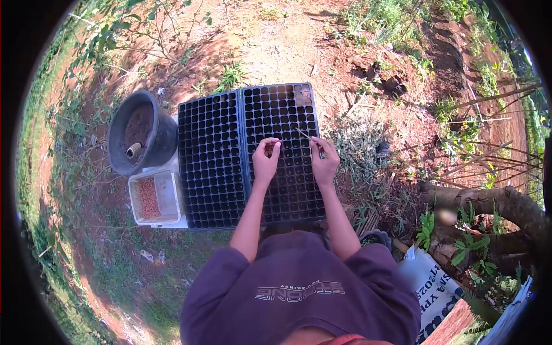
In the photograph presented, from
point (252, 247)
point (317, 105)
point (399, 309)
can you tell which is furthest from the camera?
point (317, 105)

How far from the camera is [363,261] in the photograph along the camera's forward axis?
304 millimetres

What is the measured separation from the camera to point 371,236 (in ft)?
3.514

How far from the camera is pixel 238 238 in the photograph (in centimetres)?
40.2

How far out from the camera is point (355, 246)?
0.399 meters

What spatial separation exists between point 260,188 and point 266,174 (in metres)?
0.039

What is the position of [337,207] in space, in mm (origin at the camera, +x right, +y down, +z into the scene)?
(134, 80, 444)

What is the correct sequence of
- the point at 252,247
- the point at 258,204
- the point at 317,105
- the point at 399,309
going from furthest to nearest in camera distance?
the point at 317,105, the point at 258,204, the point at 252,247, the point at 399,309

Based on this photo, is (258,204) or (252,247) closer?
(252,247)

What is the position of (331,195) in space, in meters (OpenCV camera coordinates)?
(0.119, 0.049, 0.455)

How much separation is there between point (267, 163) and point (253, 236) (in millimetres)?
192

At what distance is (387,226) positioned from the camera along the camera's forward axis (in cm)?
121.2

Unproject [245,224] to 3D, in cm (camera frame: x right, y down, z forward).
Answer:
(-10.0, 11.7, 41.5)

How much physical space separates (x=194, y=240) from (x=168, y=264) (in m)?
0.432

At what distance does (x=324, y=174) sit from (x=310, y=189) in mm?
230

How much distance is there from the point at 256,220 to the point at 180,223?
14.82 inches

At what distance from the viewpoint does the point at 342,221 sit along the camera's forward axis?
42.8 centimetres

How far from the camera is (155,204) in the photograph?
596mm

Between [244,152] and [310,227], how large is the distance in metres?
0.473

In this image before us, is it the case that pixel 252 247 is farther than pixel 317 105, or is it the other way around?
pixel 317 105

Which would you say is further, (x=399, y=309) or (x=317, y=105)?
(x=317, y=105)

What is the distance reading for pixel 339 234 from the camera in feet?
1.372

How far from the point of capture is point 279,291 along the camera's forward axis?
261mm
